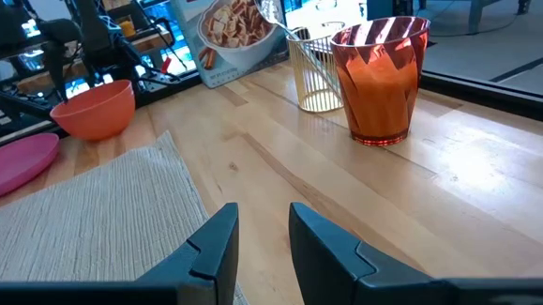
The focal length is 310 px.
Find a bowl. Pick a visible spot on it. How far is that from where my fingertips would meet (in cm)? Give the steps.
Where the fingertips would meet: at (272, 222), depth: about 10.9 cm
Bowl: at (96, 115), depth: about 50.9 cm
Forward = object depth - fingertip depth = 50.9 - 10.9 = 40.0 cm
Right of the fingertips: about -25.7 cm
Down from the fingertips: about -11.0 cm
Straight-line distance = sqrt(forward^2 + right^2 + down^2) = sqrt(40.0^2 + (-25.7)^2 + (-11.0)^2) = 48.8 cm
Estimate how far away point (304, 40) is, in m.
0.39
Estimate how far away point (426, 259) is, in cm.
21.7
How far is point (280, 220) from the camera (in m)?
0.29
